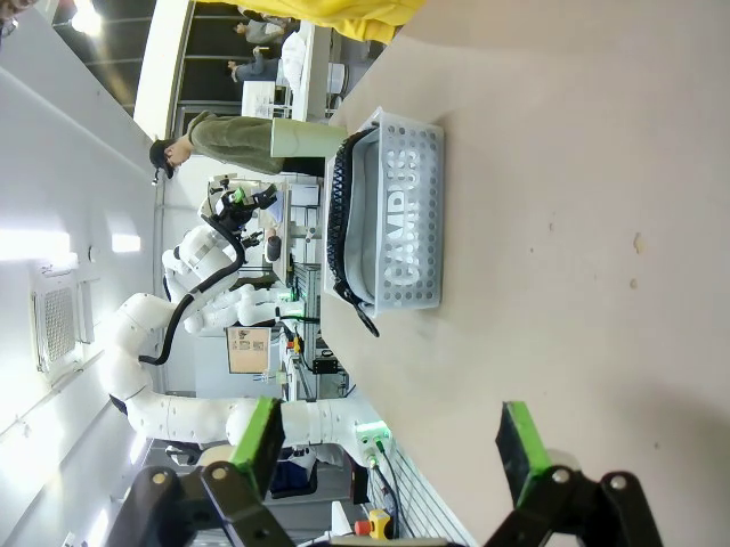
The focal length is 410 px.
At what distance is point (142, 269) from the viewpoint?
13.610 feet

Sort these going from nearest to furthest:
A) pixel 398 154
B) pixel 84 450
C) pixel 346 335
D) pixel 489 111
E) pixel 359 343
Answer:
1. pixel 489 111
2. pixel 398 154
3. pixel 359 343
4. pixel 346 335
5. pixel 84 450

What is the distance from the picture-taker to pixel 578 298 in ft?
0.781

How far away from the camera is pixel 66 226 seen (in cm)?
243.4

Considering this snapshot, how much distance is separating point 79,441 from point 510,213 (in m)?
3.416

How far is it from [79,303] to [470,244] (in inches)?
125.82

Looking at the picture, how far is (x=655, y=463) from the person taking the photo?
16.6 cm

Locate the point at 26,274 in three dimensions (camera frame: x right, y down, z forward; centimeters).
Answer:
(-204.7, -4.4, 188.6)

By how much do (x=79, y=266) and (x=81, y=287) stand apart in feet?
0.578

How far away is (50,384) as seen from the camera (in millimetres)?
2117

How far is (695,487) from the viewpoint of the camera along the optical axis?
0.138m

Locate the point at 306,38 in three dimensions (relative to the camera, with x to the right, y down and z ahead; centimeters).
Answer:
(-24.9, -101.2, 149.7)

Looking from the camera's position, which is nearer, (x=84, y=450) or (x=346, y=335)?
(x=346, y=335)

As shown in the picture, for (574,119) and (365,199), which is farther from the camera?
(365,199)

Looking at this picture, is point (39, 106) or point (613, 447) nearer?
point (613, 447)

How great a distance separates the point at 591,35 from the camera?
0.206 metres

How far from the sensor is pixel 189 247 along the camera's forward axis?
3.516 feet

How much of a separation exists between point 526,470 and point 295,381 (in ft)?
8.059

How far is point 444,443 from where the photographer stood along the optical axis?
0.413 meters

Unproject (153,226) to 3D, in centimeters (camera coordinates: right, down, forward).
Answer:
(-257.4, -66.8, 450.7)

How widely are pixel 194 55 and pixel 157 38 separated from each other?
550 mm

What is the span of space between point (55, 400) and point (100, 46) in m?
4.137

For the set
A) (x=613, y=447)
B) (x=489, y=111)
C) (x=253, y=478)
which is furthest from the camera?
(x=489, y=111)
